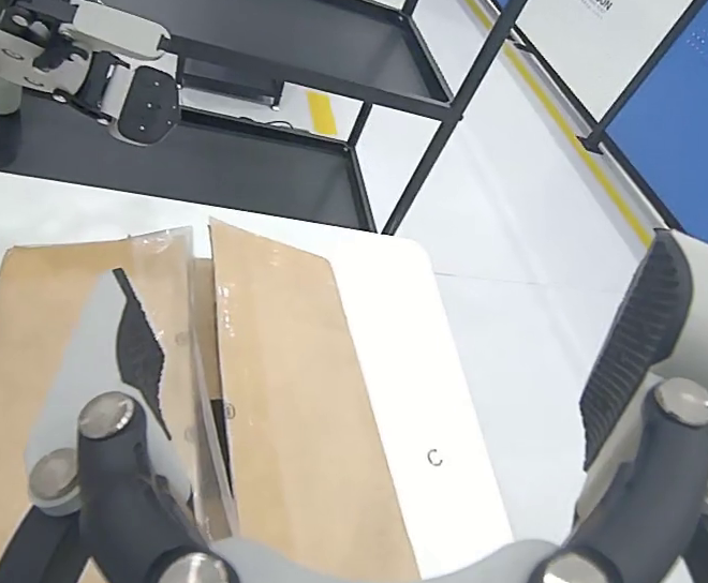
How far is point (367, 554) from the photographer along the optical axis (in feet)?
1.06

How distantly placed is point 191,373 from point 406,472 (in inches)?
11.17

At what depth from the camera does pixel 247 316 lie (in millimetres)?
360

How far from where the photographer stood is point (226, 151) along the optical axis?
3.385 feet

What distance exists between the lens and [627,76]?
2399mm

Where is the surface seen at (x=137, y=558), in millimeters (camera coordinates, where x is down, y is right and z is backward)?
(32, -26, -69)

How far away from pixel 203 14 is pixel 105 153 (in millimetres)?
372

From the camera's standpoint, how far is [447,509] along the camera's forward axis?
1.752 ft

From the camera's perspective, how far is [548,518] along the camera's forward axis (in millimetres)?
1259

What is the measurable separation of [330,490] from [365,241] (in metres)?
0.43

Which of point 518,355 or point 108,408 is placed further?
point 518,355

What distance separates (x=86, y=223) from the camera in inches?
23.26

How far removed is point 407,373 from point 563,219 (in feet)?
5.66

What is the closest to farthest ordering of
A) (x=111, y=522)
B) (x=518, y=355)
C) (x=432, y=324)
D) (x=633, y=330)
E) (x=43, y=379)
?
(x=111, y=522), (x=633, y=330), (x=43, y=379), (x=432, y=324), (x=518, y=355)

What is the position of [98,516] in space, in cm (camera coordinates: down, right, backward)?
(2.9, -3.4, -7.5)

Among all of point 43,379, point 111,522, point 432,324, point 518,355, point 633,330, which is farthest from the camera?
point 518,355

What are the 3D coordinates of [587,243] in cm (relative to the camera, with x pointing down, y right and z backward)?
(-16.4, 93.3, -204.7)

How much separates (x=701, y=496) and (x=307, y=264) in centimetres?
37.1

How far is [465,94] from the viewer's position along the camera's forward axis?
0.77m

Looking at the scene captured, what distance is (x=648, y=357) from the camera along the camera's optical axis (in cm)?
8.6

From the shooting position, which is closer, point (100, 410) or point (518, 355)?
point (100, 410)

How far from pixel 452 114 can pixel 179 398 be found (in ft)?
2.01

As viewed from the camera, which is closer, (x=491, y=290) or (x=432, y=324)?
(x=432, y=324)
